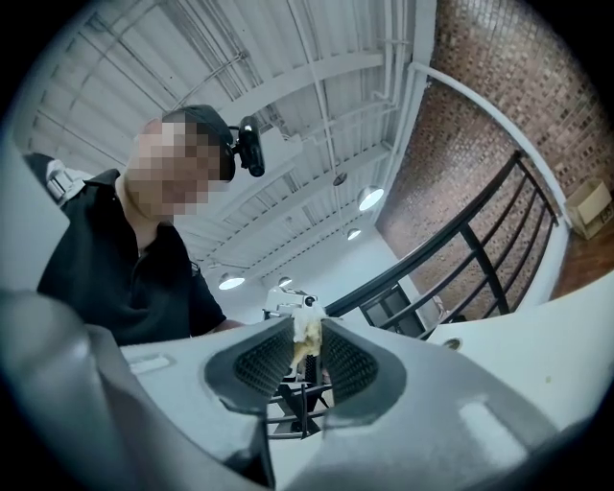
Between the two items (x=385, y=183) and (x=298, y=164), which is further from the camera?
(x=385, y=183)

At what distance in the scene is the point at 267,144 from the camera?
4.408ft

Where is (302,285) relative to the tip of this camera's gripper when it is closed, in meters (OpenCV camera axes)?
(-0.177, 1.449, 5.818)

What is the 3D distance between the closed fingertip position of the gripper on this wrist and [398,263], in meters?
0.717

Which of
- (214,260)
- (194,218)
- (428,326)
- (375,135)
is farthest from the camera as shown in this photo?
(428,326)

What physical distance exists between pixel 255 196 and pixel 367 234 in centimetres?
486.0

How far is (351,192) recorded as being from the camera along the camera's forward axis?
3.879 meters

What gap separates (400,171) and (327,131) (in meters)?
2.136

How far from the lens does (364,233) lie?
583.5 centimetres

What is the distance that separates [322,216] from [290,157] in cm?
282.6

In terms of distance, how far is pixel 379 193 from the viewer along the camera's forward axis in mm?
2107

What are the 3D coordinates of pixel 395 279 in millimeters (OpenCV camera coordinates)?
(437, 150, 646)

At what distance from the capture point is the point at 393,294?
528.6 centimetres

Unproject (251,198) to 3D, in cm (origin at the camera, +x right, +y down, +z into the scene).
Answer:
(-96.7, -87.9, 238.2)

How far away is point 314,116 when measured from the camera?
153.9cm

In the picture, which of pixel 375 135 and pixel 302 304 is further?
pixel 375 135

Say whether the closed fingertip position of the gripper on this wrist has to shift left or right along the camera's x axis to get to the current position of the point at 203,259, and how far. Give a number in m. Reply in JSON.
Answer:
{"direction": "left", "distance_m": 2.487}

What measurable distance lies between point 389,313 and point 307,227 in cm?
472.4

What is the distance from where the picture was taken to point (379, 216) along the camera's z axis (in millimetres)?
4942

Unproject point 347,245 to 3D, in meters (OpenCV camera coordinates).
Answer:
(1.678, -0.169, 5.877)

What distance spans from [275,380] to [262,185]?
6.870 feet

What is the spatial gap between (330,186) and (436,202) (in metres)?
2.111

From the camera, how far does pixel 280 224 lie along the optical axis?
366.3 cm

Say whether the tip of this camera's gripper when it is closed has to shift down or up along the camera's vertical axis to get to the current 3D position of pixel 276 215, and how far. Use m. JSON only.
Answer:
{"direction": "up", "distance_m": 0.707}

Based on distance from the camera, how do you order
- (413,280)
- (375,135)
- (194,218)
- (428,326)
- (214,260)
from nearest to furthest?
(194,218) → (375,135) → (214,260) → (428,326) → (413,280)

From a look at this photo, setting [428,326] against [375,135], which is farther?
[428,326]

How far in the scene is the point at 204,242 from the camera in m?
2.649
